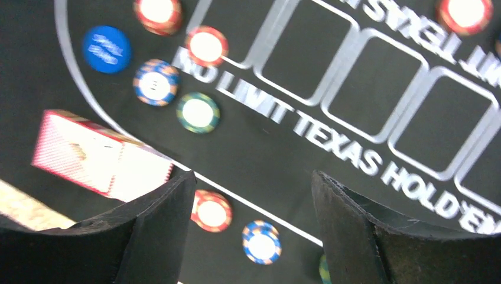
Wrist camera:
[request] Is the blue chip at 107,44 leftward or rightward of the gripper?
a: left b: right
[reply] a
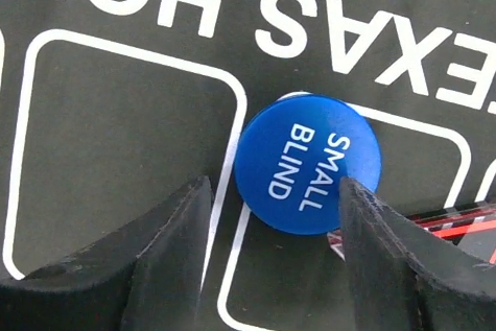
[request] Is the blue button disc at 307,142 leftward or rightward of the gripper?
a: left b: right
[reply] b
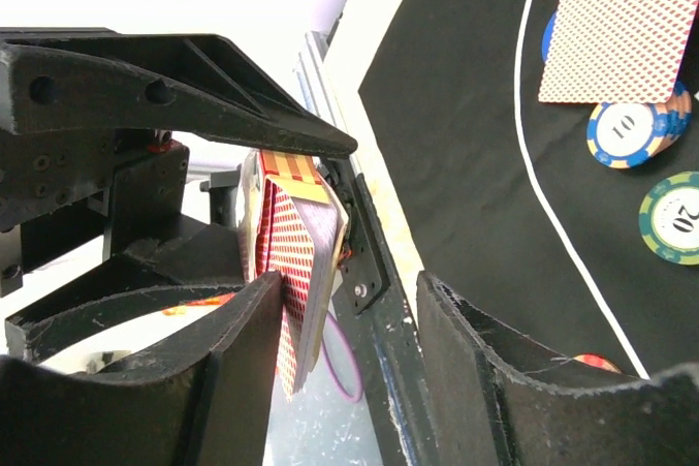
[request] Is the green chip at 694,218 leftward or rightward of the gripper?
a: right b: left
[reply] a
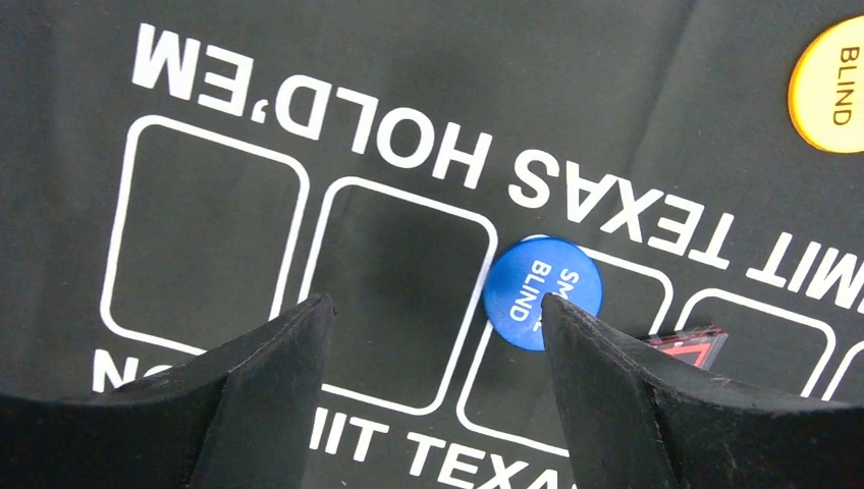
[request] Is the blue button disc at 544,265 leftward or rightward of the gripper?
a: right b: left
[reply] a
